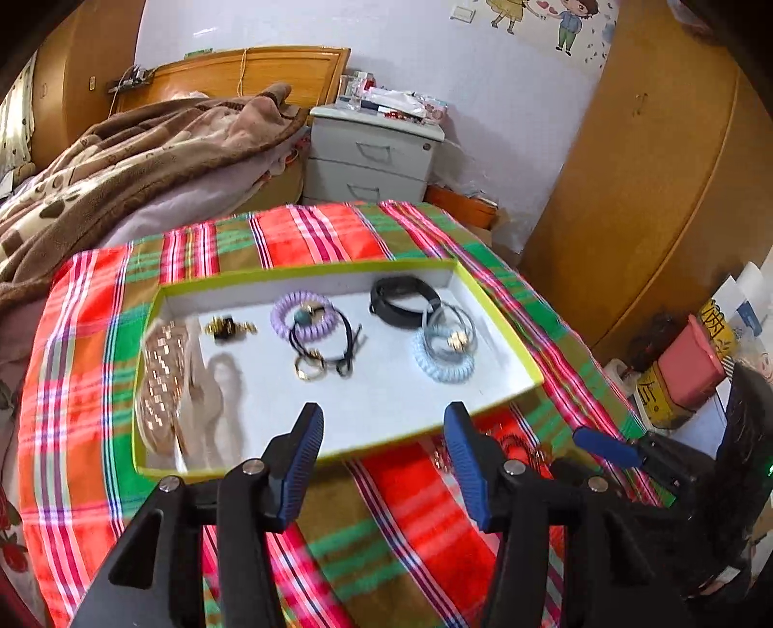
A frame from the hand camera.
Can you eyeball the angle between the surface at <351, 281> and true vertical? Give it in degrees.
roughly 16 degrees
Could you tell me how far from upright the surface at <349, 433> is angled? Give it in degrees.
roughly 89 degrees
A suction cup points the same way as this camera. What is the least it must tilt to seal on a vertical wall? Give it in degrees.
roughly 44 degrees
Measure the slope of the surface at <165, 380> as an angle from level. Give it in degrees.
roughly 2 degrees
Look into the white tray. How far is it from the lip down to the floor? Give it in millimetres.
roughly 30 mm
